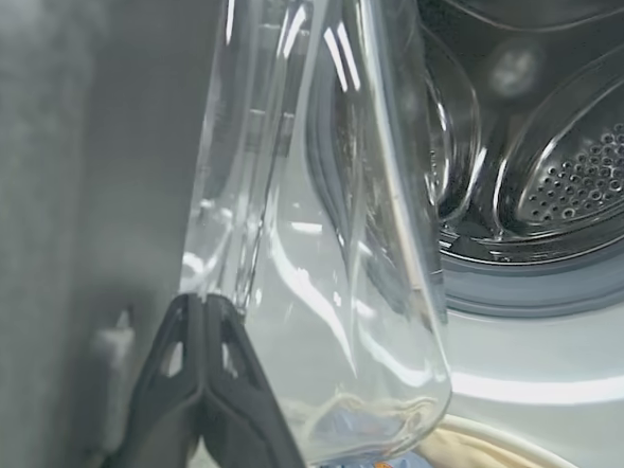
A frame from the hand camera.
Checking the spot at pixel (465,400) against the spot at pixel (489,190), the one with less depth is the spot at pixel (465,400).
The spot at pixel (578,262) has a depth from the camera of 47.4 centimeters.
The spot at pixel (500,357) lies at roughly 51.1 centimeters from the camera.
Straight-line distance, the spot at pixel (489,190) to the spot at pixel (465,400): 38.0 centimeters.
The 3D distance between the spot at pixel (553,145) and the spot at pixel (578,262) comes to 33.5 centimeters.
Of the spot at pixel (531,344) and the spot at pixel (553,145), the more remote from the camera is the spot at pixel (553,145).
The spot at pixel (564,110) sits 74.1 centimeters from the camera.
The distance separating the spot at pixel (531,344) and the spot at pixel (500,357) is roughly 3.0 centimeters.
